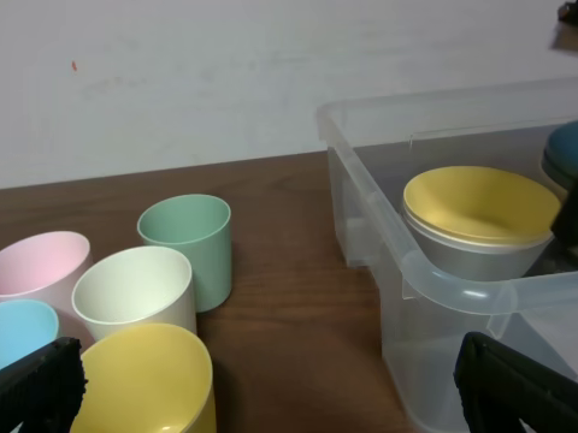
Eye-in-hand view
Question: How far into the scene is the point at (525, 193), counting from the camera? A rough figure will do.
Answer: 35 centimetres

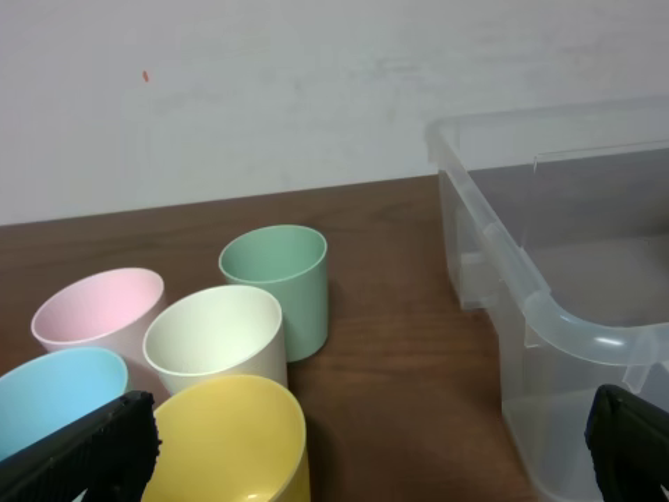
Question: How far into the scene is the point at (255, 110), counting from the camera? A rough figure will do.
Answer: 55 centimetres

